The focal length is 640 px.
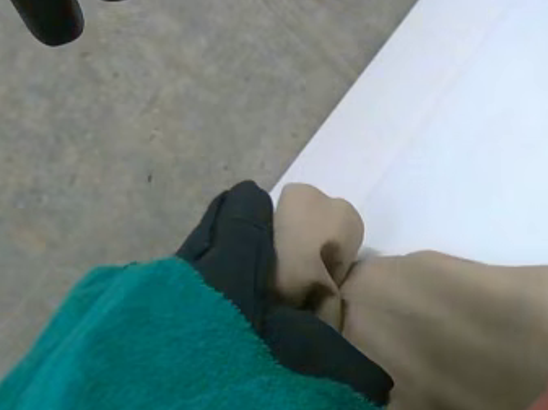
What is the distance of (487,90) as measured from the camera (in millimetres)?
428

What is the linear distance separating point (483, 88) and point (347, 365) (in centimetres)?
24.1

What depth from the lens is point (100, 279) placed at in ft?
1.27

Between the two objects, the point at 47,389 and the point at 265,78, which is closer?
the point at 47,389

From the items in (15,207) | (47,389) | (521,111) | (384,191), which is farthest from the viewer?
(15,207)

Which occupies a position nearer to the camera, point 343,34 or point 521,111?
point 521,111

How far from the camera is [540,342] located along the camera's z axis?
25.5 cm

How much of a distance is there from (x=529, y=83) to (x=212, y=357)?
265mm

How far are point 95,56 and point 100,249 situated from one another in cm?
17.1

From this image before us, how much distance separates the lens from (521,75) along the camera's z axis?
405mm

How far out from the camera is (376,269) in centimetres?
36.0

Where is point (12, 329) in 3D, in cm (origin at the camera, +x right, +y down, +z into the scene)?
(-22.7, 10.8, 56.7)

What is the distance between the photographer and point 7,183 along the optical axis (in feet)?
1.79

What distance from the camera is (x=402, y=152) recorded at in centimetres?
46.4

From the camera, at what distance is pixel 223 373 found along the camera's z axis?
25.8 centimetres

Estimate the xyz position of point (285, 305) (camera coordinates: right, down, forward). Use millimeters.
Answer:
(6, 52, 337)

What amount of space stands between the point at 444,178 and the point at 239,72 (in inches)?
10.64

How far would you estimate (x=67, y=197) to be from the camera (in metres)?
0.57

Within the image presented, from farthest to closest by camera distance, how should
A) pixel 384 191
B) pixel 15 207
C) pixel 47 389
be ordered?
1. pixel 15 207
2. pixel 384 191
3. pixel 47 389

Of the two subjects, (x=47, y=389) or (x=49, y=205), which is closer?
(x=47, y=389)

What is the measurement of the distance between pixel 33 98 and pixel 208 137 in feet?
0.51

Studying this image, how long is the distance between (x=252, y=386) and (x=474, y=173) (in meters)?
0.20

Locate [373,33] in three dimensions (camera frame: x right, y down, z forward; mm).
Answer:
(102, -176, 646)
